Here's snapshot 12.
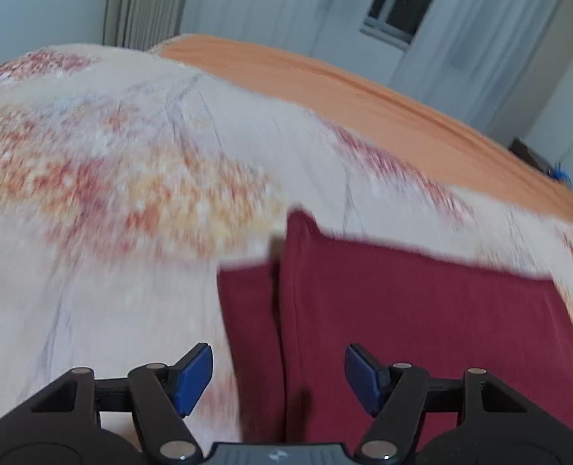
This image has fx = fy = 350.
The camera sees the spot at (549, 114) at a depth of 1935 mm.
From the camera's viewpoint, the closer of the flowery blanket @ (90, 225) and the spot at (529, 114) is the flowery blanket @ (90, 225).
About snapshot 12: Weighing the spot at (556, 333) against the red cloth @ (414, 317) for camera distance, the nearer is the red cloth @ (414, 317).
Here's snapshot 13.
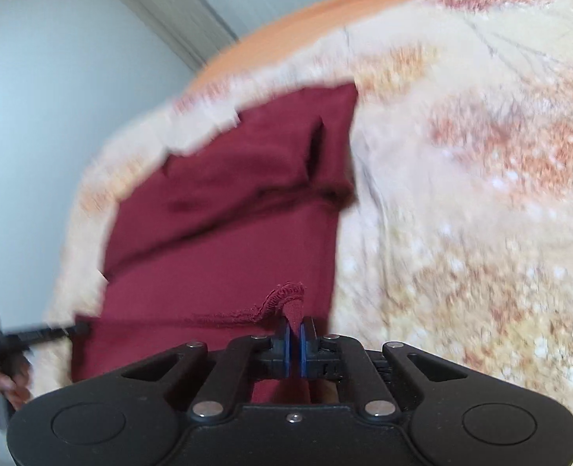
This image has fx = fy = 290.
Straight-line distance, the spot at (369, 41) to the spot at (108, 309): 562 mm.
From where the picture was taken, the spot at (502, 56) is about 210 mm away.
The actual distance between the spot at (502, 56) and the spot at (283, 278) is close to 332 mm.
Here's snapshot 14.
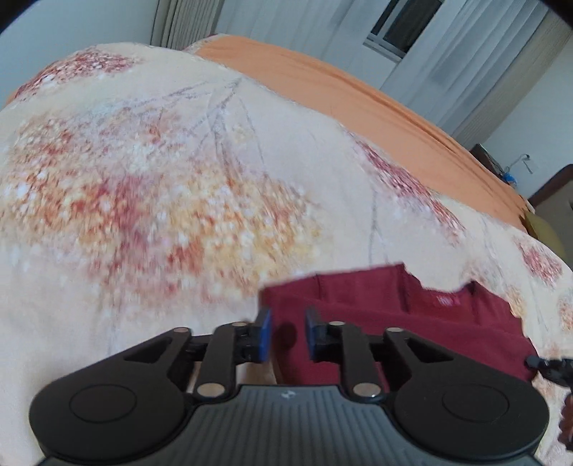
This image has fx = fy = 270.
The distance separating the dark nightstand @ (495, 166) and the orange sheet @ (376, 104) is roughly 1521 mm.
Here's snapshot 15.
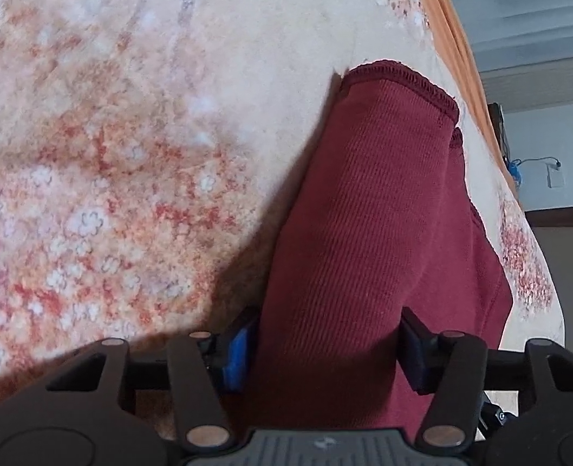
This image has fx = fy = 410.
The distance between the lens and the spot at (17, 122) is 80 mm.
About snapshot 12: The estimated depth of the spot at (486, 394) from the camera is 74 mm.
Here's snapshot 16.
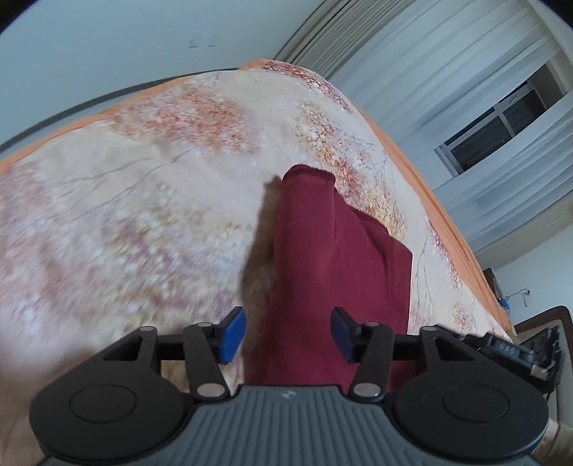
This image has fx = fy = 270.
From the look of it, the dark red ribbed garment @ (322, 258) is 230 mm from the camera.
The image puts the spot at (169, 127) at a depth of 262 mm.
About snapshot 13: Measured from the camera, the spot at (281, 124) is 306 mm away.
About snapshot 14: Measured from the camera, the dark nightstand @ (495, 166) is 1566 mm away.
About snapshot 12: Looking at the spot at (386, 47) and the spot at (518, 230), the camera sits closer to the spot at (518, 230).
